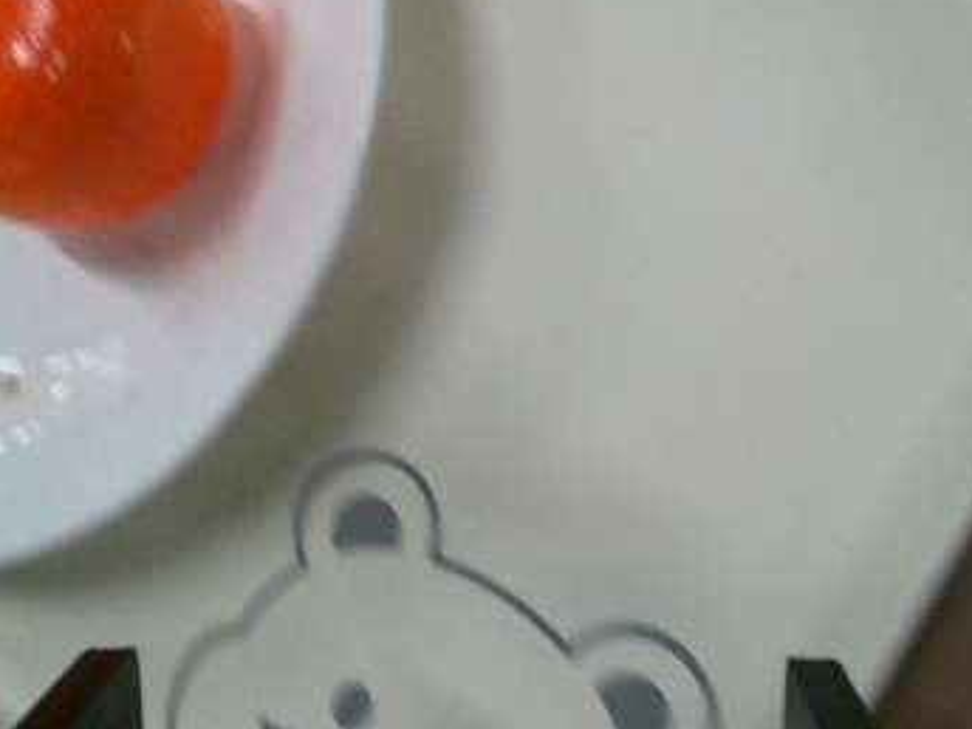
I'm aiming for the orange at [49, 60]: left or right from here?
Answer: left
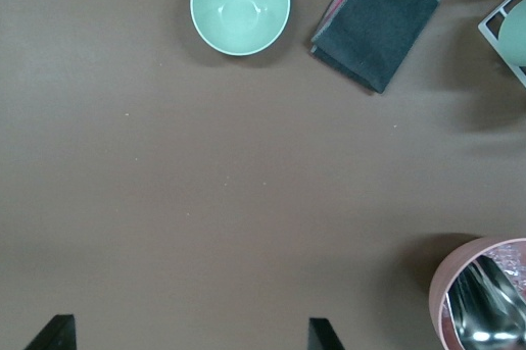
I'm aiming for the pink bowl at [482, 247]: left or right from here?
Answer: right
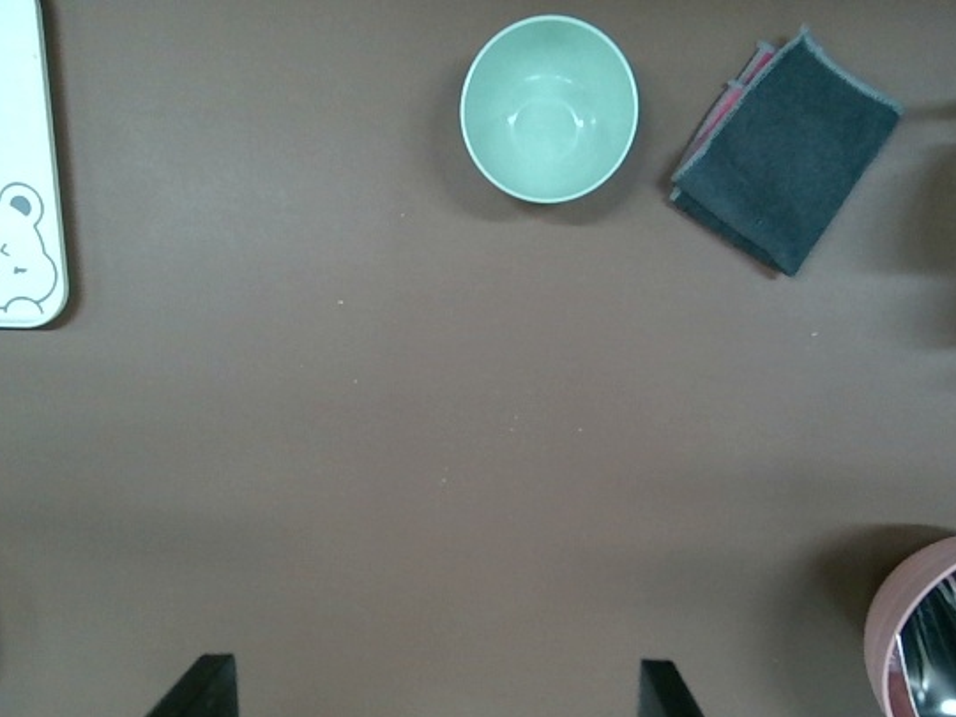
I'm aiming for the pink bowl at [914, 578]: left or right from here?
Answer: right
